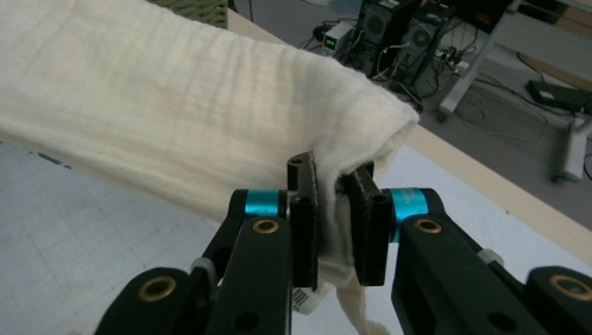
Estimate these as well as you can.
Looking at this photo, would you say the point at [487, 237] is nearer to the camera than the point at [499, 126]? Return a boolean. -> true
What's the depth of the point at [55, 271] in this frame? Roughly is fine. -> 22 centimetres
which of the point at [458, 55] and the point at [154, 205] does the camera see from farther away -> the point at [458, 55]
What's the depth of the point at [154, 244] in this frame? Roughly is fine. -> 24 centimetres
Estimate the distance from the camera to the point at [328, 239]. Roughly is fine. -> 9 centimetres
I want to know how far the point at [55, 271] is from the point at [487, 237]. Roughly is fine. -> 36 centimetres
What's the 3D distance the point at [154, 244] to the point at [328, 239]? Roughly is fine. -> 20 centimetres
